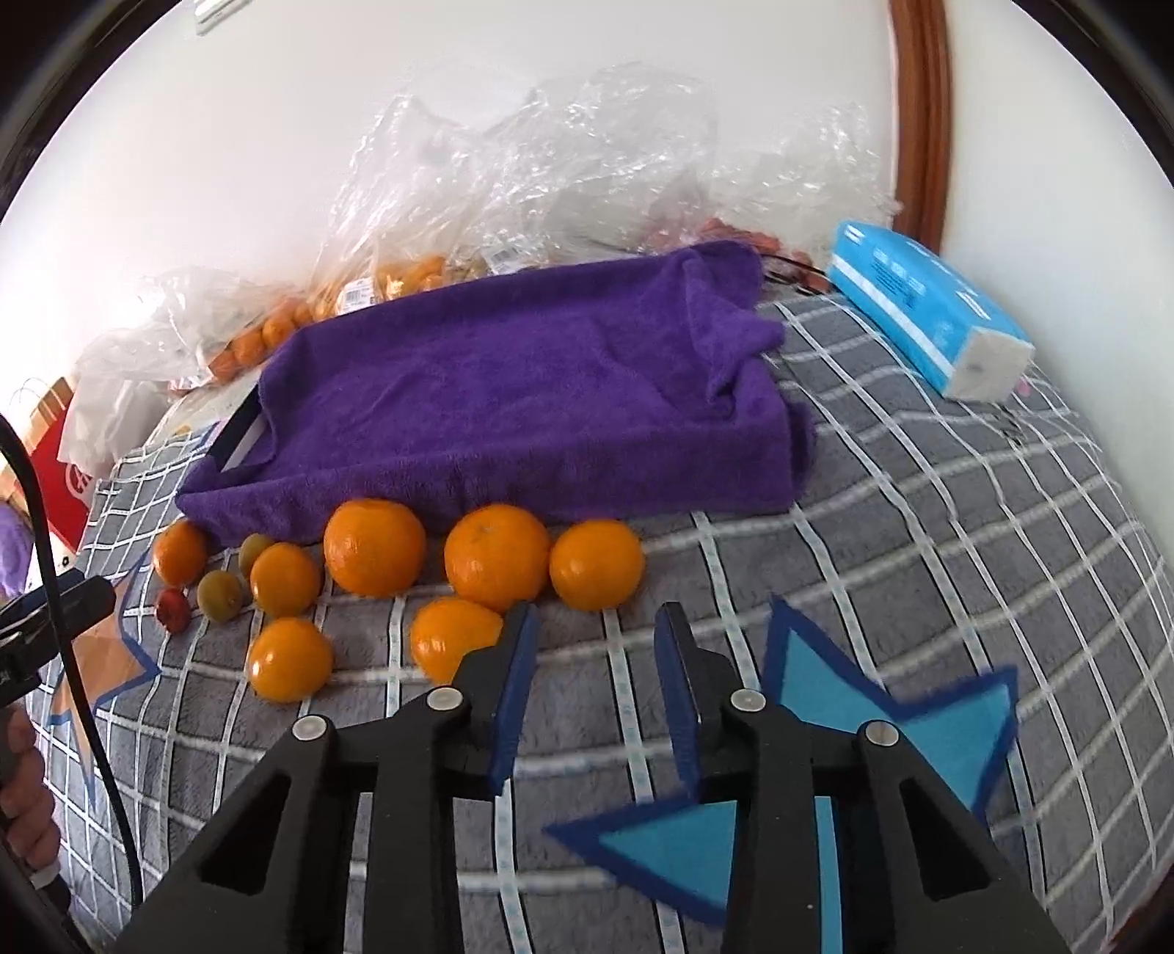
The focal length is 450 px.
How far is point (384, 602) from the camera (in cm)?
17.1
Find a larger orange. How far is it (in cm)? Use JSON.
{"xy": [450, 627], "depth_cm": 13.5}
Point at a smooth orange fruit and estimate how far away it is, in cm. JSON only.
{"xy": [499, 548], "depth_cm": 15.4}
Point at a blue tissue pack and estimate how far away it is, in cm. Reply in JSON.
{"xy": [947, 329], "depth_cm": 18.9}
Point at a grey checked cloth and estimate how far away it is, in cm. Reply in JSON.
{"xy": [952, 541], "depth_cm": 14.9}
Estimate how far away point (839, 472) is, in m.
0.179
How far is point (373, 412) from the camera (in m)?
0.258
